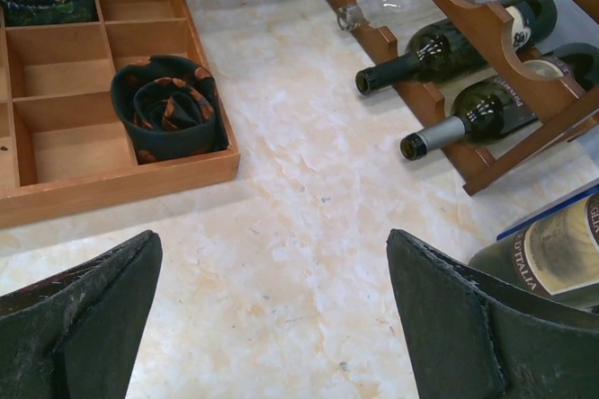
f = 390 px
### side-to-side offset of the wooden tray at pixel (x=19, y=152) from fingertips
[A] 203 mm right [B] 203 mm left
[B] 203 mm left

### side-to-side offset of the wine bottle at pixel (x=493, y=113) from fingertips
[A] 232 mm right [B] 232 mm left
[A] 232 mm right

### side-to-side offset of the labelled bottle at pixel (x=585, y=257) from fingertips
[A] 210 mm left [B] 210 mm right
[B] 210 mm right

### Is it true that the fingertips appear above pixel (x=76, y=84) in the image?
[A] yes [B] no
[B] no

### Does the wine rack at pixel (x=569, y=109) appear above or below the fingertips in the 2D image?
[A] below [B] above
[B] above

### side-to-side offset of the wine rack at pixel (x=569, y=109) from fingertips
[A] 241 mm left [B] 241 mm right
[B] 241 mm right

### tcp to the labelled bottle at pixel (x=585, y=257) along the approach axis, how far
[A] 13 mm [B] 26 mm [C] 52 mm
[C] 52 mm

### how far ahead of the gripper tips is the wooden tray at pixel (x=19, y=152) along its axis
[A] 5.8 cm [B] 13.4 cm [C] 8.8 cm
[B] 13.4 cm

